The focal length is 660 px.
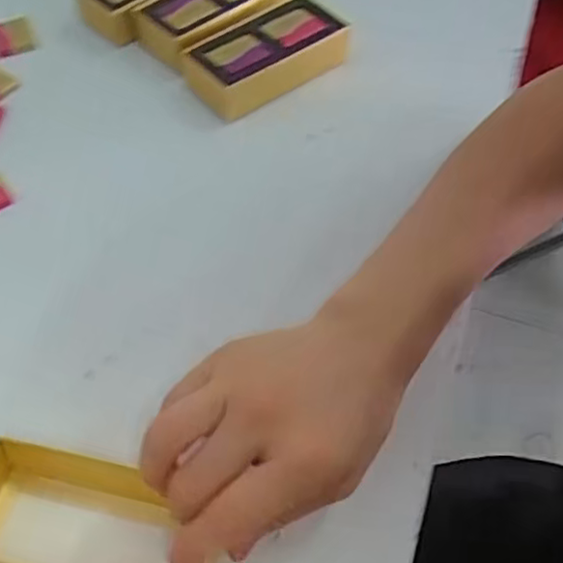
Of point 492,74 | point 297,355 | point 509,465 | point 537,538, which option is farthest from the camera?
point 492,74

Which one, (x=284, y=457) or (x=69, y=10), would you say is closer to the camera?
(x=284, y=457)

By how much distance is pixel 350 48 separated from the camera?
48.6 centimetres

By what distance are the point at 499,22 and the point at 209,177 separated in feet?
2.820

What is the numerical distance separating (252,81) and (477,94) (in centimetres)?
89.2

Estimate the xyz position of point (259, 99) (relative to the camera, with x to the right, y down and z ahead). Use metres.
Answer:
(-0.016, -0.130, 0.465)

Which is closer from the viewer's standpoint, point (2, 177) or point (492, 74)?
point (2, 177)

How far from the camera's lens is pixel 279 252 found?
44.5 cm

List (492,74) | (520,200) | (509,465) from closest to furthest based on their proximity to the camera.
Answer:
(520,200) < (509,465) < (492,74)

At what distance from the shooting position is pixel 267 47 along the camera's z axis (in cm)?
47.2

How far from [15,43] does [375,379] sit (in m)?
0.400

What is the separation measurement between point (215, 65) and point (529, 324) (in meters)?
0.903

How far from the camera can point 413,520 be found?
323 millimetres

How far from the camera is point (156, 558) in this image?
0.309m

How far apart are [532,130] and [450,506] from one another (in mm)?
255

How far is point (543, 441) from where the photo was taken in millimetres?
1071

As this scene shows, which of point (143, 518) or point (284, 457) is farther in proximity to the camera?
point (143, 518)

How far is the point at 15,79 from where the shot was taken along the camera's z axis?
0.479 metres

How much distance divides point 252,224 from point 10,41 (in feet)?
0.829

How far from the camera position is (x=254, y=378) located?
11.03 inches

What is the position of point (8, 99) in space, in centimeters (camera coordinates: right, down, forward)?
(-20.4, -13.5, 47.2)

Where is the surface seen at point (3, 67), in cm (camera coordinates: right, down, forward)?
(-21.5, -16.6, 48.8)

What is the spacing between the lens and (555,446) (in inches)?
41.66
